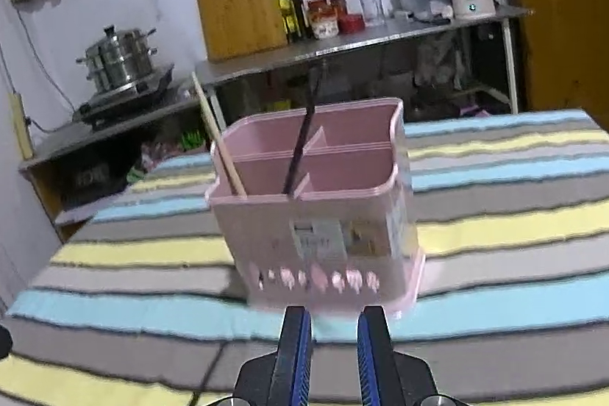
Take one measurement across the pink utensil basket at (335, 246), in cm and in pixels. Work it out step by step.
True size: about 16.8 cm
Edge pixels: (298, 110), (327, 313)
Size in pixels = sqrt((327 - 298)^2 + (313 - 110)^2) = 205 px
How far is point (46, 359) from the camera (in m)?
0.370
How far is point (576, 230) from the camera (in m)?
0.355
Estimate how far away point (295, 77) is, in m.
1.681
